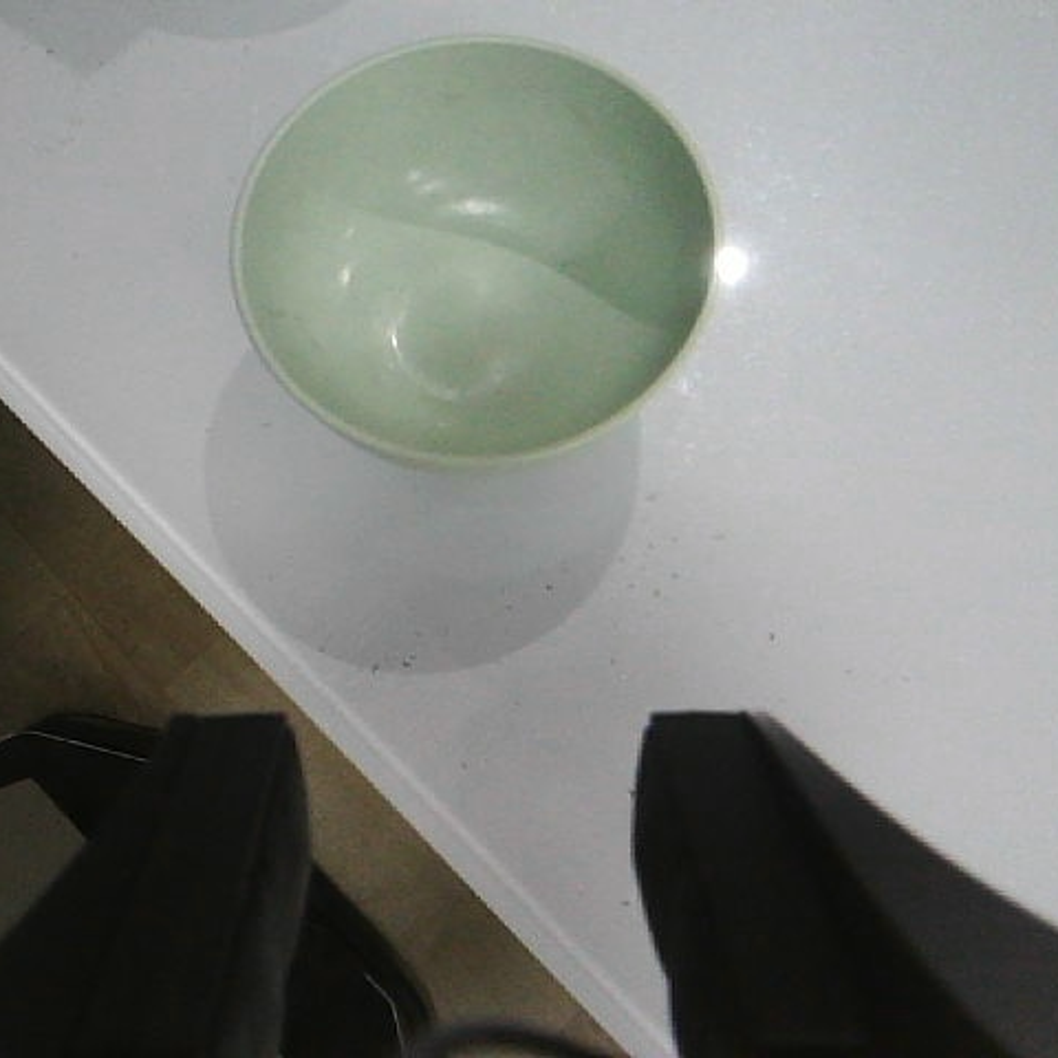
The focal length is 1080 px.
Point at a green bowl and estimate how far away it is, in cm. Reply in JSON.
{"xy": [474, 241], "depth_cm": 35.7}
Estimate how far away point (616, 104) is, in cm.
31.1
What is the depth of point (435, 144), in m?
0.334
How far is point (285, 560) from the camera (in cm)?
33.5
